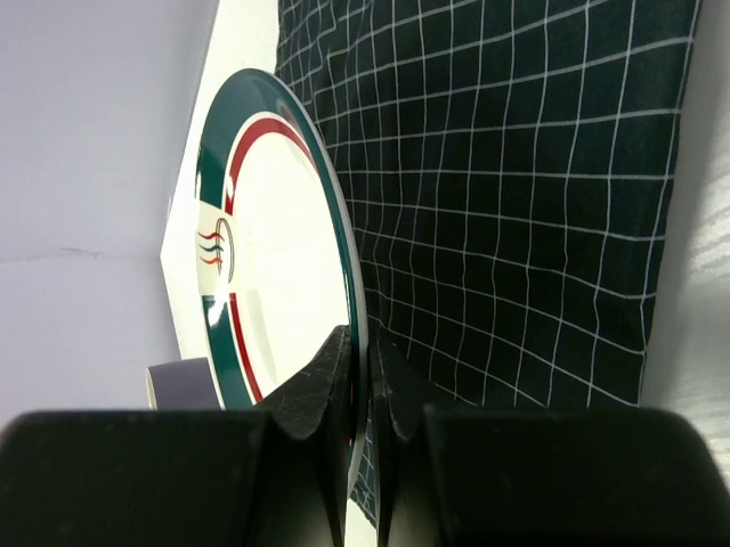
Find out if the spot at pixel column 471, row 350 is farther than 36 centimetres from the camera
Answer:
no
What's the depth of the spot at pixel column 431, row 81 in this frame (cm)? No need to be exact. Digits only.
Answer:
20
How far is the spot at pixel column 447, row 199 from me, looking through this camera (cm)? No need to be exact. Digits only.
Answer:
20
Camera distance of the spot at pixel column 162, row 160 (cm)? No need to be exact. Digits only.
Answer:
74
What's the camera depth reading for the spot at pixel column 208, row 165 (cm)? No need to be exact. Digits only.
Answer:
25
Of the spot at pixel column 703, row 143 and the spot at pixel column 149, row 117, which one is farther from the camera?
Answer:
spot at pixel column 149, row 117
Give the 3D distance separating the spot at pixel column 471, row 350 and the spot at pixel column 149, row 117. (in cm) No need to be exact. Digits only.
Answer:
62
